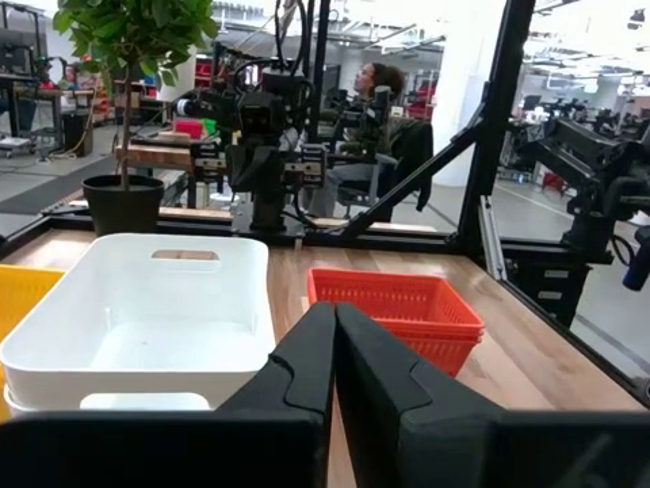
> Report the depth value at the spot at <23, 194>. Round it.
around 353 cm
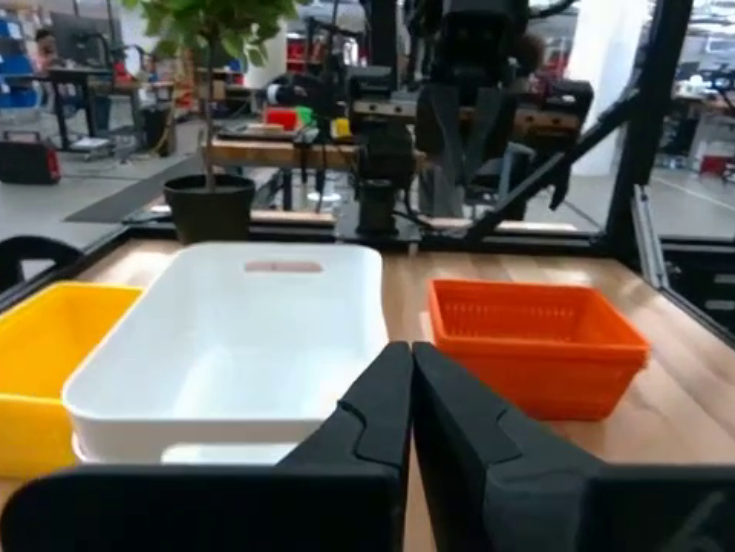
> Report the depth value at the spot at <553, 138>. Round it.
around 37 cm
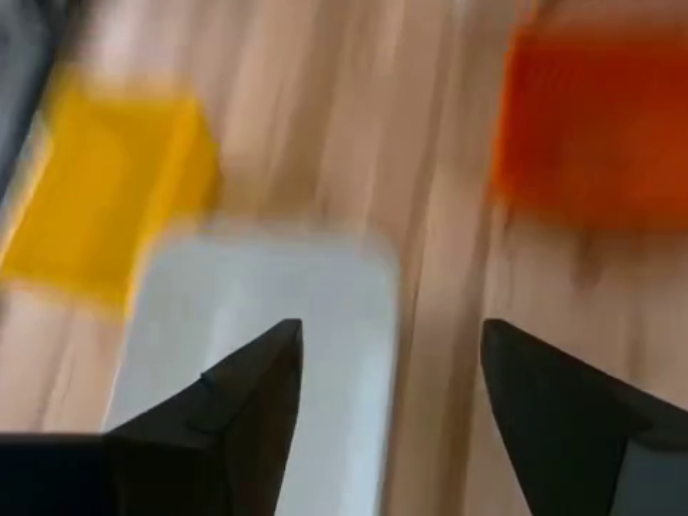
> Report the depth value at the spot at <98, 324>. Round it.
around 36 cm
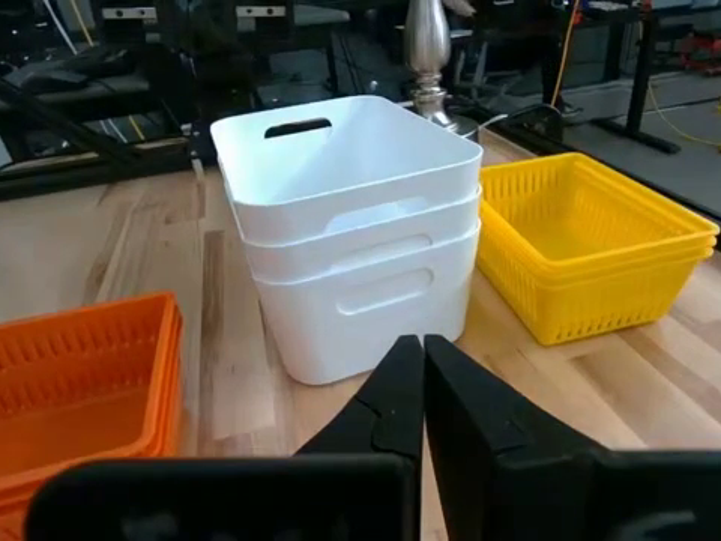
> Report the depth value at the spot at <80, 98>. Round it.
around 107 cm
